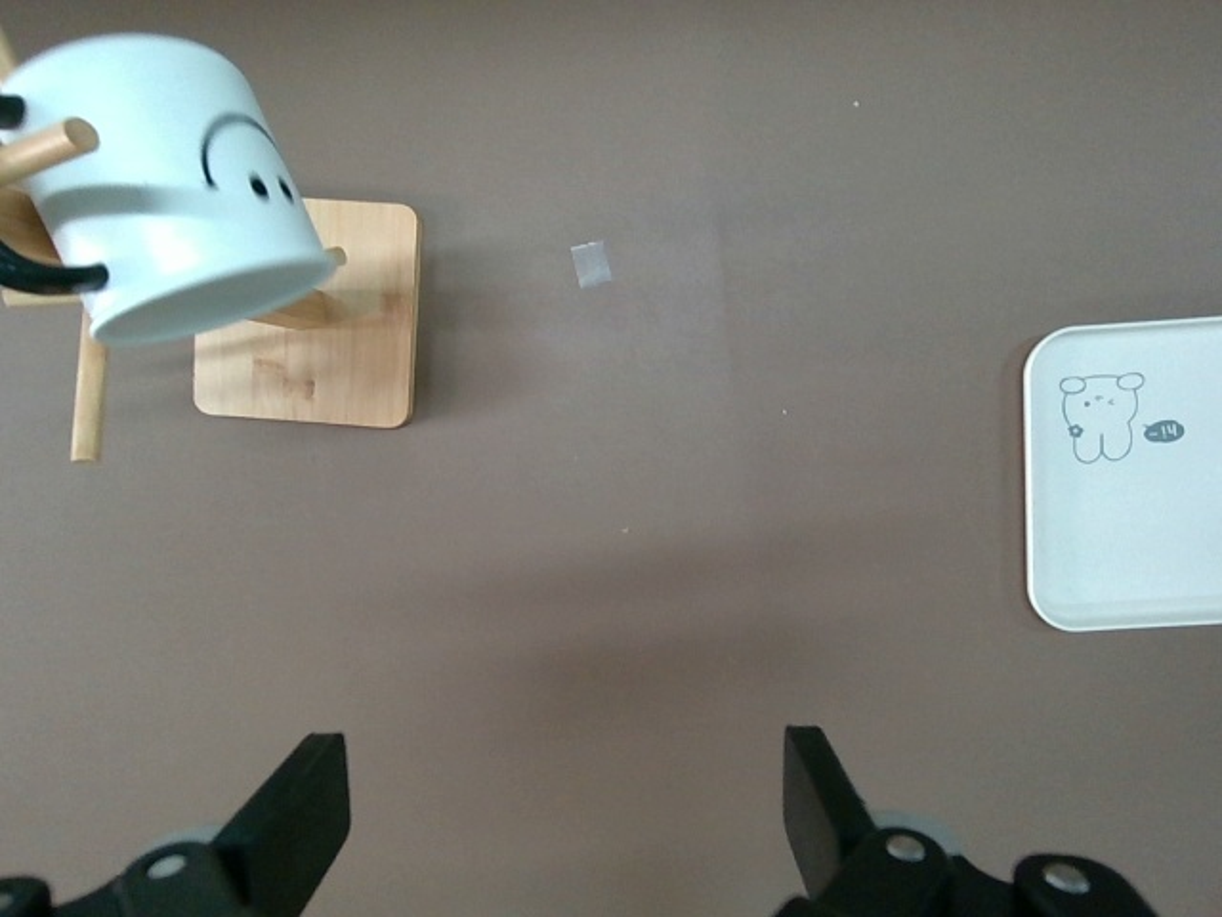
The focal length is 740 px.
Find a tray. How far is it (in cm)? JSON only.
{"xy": [1121, 400], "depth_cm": 52.4}
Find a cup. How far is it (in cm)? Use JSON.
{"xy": [184, 224], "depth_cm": 26.1}
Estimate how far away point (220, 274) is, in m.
0.27
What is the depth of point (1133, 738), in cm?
54.6
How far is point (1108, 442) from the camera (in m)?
0.53
